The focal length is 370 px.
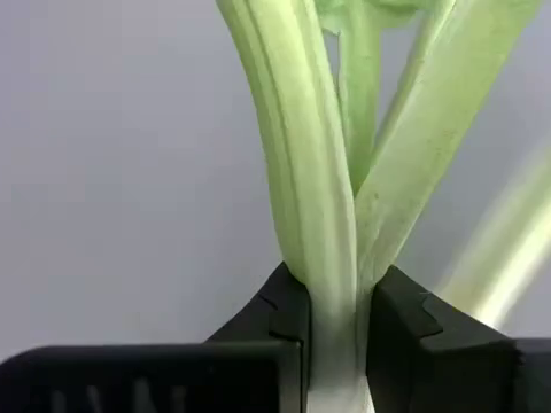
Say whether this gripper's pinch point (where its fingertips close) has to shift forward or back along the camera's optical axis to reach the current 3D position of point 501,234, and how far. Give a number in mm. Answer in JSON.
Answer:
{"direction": "forward", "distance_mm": 30}

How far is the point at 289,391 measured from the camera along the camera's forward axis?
0.045 m

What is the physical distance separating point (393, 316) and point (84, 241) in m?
0.167

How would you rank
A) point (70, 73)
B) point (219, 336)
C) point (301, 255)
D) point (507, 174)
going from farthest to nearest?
1. point (70, 73)
2. point (507, 174)
3. point (301, 255)
4. point (219, 336)

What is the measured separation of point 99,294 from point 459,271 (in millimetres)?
163

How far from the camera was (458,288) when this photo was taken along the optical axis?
140 millimetres

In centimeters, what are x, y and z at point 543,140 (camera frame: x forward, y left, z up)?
(15.5, -11.8, 2.9)

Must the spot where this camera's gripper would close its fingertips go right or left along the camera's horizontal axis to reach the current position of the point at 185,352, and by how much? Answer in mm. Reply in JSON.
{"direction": "left", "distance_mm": 27}

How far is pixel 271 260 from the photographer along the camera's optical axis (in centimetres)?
16.9

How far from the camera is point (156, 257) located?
0.596ft

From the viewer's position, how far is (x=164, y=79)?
0.198 meters

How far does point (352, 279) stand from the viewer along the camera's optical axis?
3.14 inches

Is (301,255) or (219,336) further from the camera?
(301,255)

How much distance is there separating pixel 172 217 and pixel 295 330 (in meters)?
0.133

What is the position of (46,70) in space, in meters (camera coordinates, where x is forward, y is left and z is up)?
(0.213, 0.125, 0.075)

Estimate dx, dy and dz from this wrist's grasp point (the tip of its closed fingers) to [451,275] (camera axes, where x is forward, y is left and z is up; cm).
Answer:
(3.6, -5.1, -1.0)

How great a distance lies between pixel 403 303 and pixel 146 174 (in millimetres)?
152

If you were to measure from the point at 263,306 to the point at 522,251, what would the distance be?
117mm

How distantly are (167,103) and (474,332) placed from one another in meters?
0.177

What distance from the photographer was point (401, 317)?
6.7cm

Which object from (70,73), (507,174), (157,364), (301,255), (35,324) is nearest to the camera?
(157,364)

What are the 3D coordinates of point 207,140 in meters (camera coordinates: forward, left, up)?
(0.187, 0.033, 0.033)

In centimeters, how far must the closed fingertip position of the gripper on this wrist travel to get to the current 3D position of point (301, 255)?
3.0

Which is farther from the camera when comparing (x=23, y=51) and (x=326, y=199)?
(x=23, y=51)

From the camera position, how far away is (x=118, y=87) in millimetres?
202

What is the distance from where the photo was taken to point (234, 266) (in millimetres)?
173
